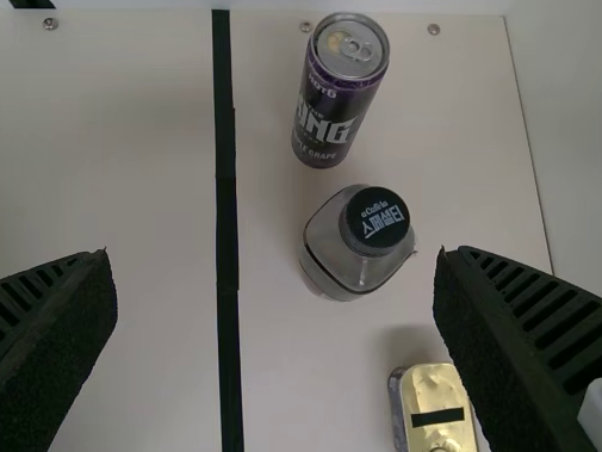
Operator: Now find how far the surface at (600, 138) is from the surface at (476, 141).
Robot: 4.6 in
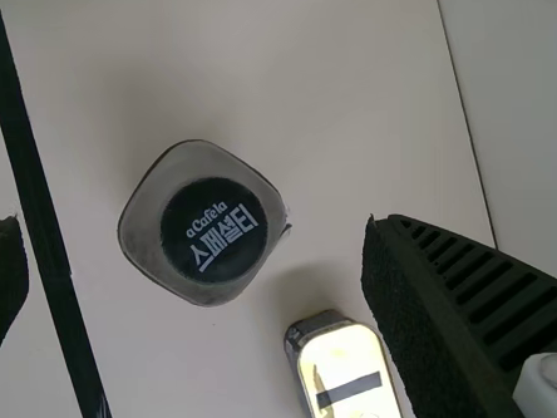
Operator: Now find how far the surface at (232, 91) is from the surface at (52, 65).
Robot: 4.8 in
